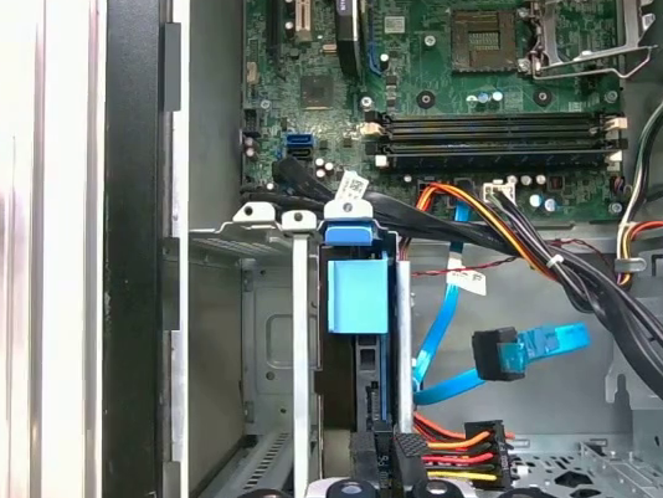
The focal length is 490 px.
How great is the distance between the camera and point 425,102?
1.050 ft

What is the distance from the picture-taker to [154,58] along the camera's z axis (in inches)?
6.74

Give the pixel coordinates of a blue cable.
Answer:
(518, 350)

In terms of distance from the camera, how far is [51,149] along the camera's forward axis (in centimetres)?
36.3

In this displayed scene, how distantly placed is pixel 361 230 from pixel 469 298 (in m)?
0.18

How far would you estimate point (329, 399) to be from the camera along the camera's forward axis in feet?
0.58

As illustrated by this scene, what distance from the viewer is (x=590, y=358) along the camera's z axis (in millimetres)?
315

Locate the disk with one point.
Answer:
(359, 297)

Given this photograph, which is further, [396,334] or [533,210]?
[533,210]

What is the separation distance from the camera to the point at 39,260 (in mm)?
357

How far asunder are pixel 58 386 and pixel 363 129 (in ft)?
0.91

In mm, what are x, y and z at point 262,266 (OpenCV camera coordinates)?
(-46, 12, 333)

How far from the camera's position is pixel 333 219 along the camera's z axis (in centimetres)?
17.7

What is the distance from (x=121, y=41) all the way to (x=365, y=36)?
6.34 inches

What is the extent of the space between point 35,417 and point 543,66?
0.42m

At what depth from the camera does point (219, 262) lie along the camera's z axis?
28.4cm

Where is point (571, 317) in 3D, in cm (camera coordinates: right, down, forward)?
(16.0, 4.6, 31.9)

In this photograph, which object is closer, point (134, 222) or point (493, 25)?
point (134, 222)

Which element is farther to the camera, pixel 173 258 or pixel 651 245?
pixel 651 245
